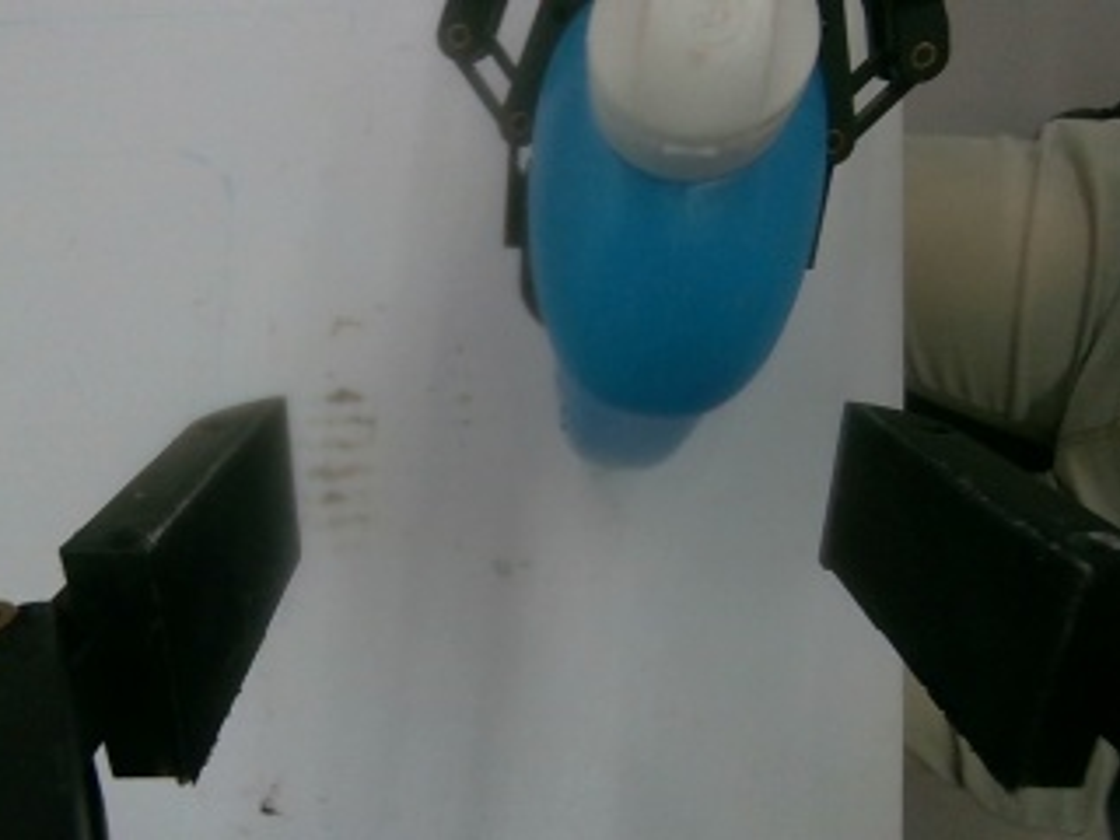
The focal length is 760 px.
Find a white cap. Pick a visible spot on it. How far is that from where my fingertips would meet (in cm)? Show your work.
Where the fingertips would meet: at (551, 471), depth: about 11.4 cm
White cap: at (701, 61), depth: about 10.8 cm
Ahead = object depth - fingertip depth = 10.8 - 11.4 = -0.6 cm
Right of the fingertips: about 2.1 cm
Down from the fingertips: about -5.9 cm
Straight-line distance = sqrt(ahead^2 + right^2 + down^2) = sqrt((-0.6)^2 + 2.1^2 + (-5.9)^2) = 6.3 cm
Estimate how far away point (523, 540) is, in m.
0.323
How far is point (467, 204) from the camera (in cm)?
34.4
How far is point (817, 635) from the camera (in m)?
0.304
